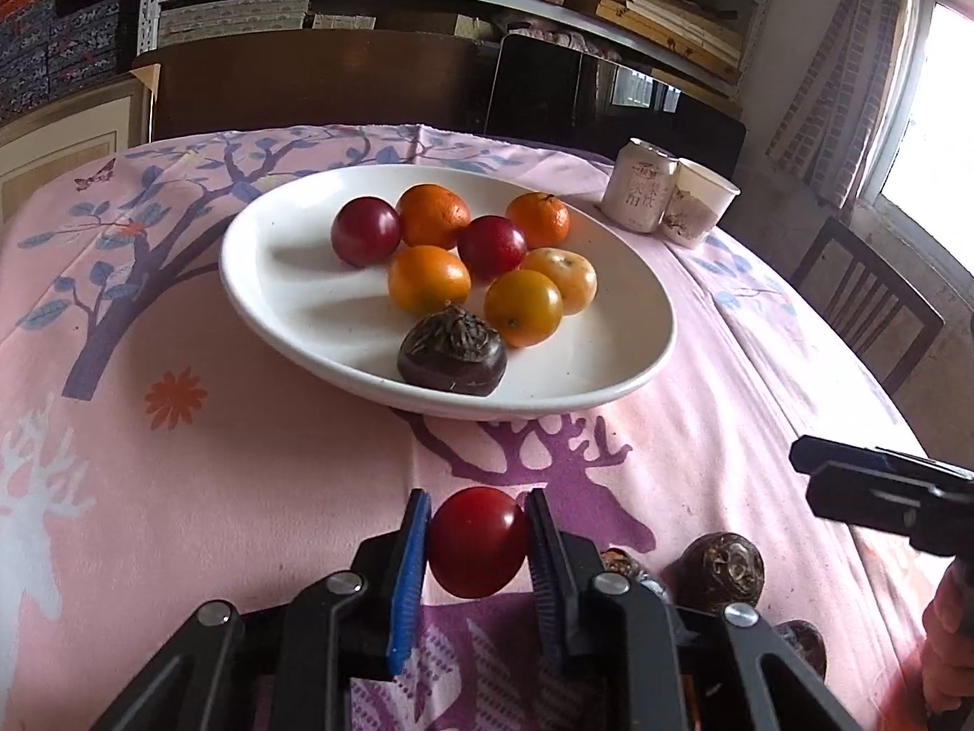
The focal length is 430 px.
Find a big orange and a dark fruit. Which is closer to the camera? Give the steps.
Big orange: at (433, 215), depth ≈ 23.4 cm
Dark fruit: at (452, 351), depth ≈ 16.1 cm
Compare the depths: 16.1 < 23.4
Closer: dark fruit
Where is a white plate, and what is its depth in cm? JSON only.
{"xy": [324, 313], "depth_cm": 20.2}
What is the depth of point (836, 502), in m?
0.10
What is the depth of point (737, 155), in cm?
116.0
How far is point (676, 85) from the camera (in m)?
1.01
